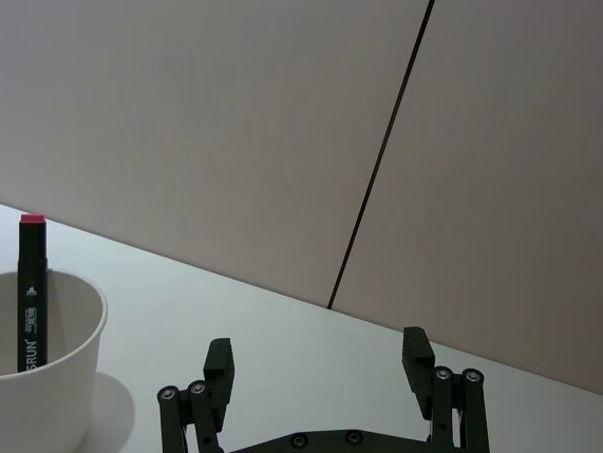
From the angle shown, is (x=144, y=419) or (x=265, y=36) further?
(x=265, y=36)

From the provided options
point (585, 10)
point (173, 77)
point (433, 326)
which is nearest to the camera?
point (585, 10)

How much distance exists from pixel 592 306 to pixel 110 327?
484 mm

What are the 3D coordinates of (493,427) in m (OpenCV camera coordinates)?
(0.188, 0.196, 0.402)

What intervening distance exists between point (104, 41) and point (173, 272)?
253 mm

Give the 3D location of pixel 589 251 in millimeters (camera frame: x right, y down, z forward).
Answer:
(280, 25, 396)

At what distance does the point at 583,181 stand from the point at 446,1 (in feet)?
0.660

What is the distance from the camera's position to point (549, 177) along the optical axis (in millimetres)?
374

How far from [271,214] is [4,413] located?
28.6 centimetres

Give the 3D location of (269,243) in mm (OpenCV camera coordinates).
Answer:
(-35, 19, 470)

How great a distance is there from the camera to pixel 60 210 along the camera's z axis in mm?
507

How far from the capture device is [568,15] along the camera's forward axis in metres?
0.317

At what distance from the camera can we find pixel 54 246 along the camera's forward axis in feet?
1.556

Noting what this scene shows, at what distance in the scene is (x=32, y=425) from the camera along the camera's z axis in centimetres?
23.5

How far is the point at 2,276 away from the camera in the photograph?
260 millimetres

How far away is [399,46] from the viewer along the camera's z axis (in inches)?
13.90

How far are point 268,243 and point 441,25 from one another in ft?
0.897

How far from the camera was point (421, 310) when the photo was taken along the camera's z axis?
0.468 m

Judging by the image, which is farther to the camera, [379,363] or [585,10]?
[379,363]

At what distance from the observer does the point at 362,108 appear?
383mm

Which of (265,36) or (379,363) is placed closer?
(265,36)

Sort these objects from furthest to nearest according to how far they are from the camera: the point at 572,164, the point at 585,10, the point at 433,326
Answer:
the point at 433,326 → the point at 572,164 → the point at 585,10

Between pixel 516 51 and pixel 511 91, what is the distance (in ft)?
0.105
